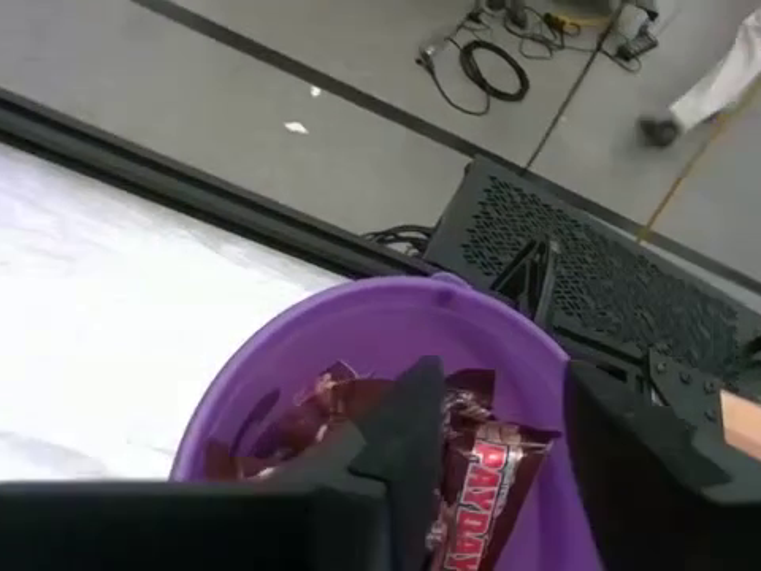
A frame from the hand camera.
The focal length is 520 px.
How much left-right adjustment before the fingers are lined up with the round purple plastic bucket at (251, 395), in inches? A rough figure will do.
Best guess: 3 in left.
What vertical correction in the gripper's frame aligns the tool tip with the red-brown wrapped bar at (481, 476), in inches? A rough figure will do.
The TCP, moving up or down in gripper coordinates to center on the red-brown wrapped bar at (481, 476), needs to go 3 in down.
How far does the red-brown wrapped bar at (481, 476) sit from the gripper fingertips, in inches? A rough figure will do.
About 3 in from the red-brown wrapped bar at (481, 476).
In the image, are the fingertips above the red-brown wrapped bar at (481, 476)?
Yes.
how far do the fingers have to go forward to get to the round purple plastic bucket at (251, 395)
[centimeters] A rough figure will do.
Looks like 5 cm.
